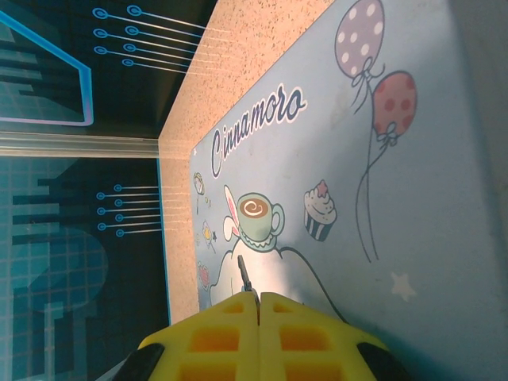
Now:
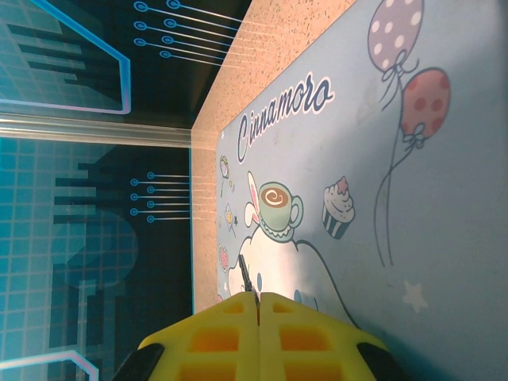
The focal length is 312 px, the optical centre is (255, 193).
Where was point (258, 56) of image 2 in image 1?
[224, 61]
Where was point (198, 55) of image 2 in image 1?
[162, 62]
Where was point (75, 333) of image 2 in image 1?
[42, 362]
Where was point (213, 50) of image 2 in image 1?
[176, 57]
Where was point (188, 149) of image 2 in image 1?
[156, 159]
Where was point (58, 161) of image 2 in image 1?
[15, 178]
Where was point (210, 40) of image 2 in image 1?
[174, 47]
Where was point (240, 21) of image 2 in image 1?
[203, 28]
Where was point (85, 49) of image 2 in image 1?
[41, 58]
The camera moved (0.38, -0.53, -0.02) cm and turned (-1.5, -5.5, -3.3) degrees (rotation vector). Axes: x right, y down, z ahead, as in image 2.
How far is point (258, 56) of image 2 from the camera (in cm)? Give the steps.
Match in image 1: (224, 61)
Lens distortion: small
Corrected for the turn = (224, 61) rotated by (1.5, 5.5, 3.3) degrees = (262, 51)
Parallax in y = 51 - 56 = -5 px, too small to triangulate
Depth: about 34.7 cm
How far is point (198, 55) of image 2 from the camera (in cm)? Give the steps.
Match in image 1: (162, 62)
Lens distortion: small
Corrected for the turn = (162, 62) rotated by (1.5, 5.5, 3.3) degrees = (201, 51)
Parallax in y = 51 - 55 = -4 px, too small to triangulate
Depth: about 50.5 cm
